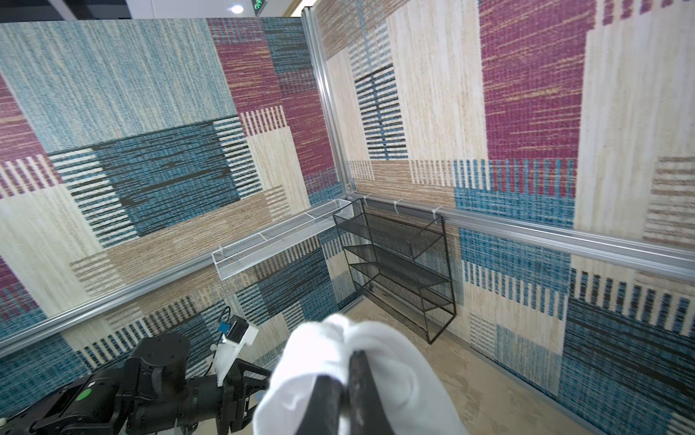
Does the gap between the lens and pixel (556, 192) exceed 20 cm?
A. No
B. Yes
B.

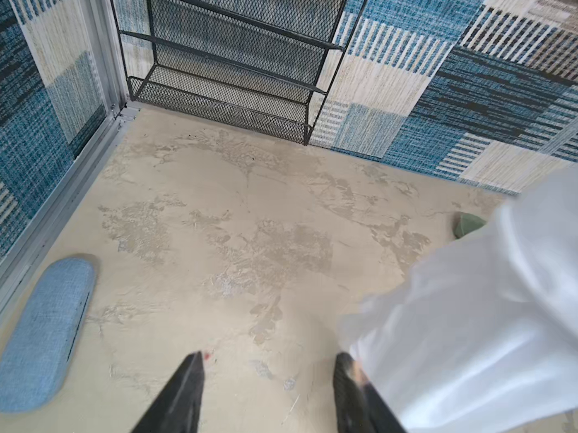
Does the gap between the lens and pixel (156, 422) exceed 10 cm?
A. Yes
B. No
B.

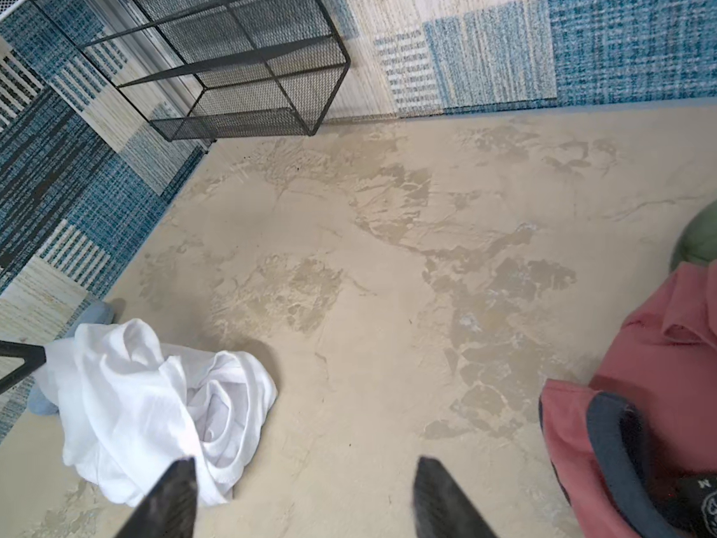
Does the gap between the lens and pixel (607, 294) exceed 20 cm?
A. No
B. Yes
B.

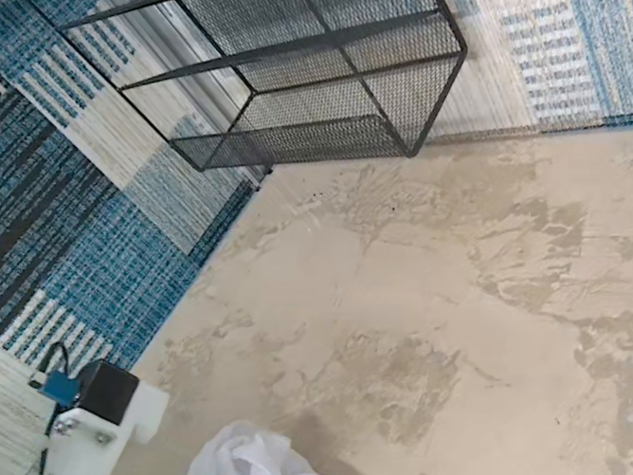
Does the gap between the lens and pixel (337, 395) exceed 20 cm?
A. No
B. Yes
B.

